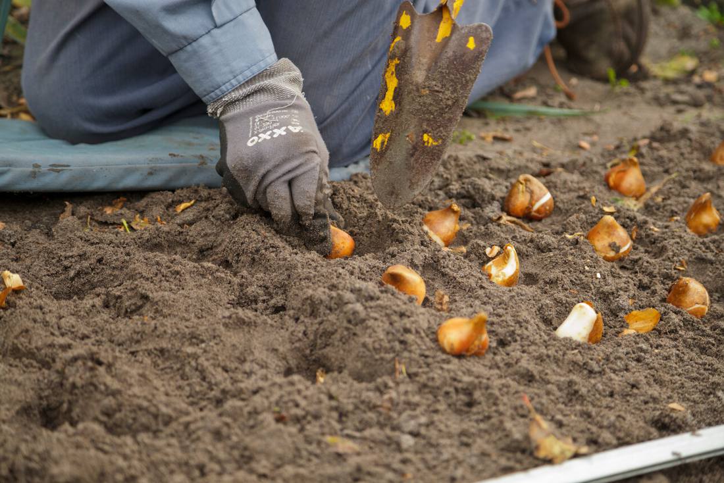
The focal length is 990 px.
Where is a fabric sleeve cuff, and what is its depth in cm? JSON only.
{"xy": [226, 56], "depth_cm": 92.8}
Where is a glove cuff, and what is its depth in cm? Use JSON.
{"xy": [260, 89], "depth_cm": 94.9}
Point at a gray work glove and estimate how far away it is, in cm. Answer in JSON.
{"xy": [276, 154], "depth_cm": 91.6}
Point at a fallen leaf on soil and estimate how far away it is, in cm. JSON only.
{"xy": [549, 439], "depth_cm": 74.6}
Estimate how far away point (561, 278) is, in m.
0.93
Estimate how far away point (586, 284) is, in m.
0.93
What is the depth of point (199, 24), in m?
0.92
